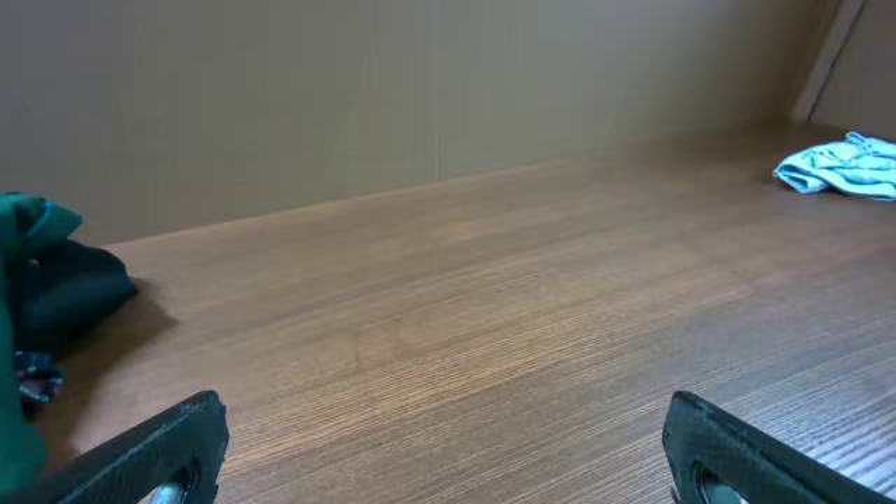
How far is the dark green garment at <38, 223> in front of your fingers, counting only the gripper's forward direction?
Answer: about 25.2 cm
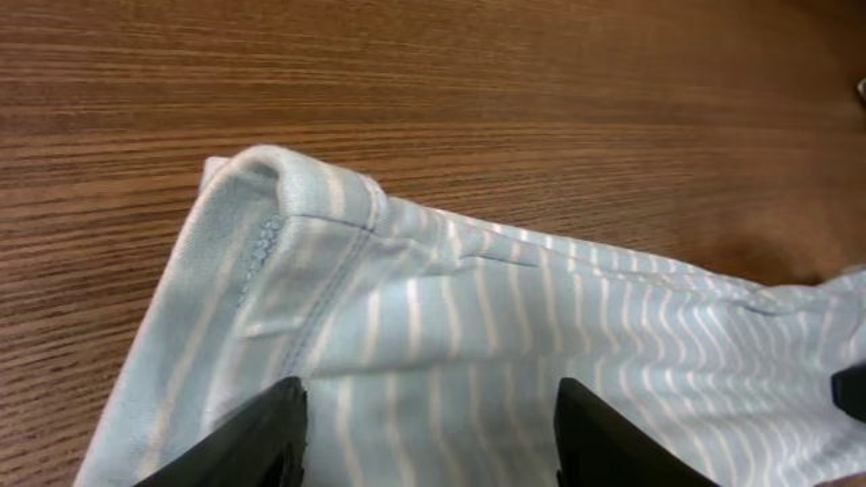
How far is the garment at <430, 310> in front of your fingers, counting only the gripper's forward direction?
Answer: about 2.8 cm
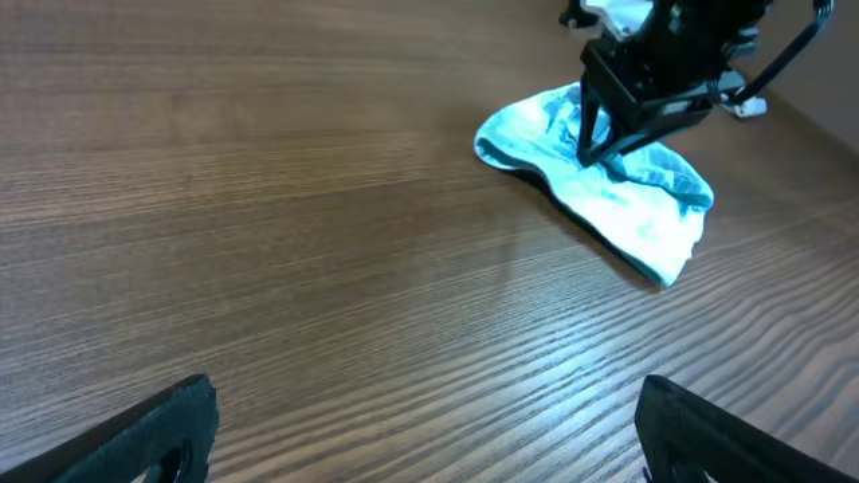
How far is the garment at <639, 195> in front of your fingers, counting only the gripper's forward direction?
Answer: about 27.7 cm
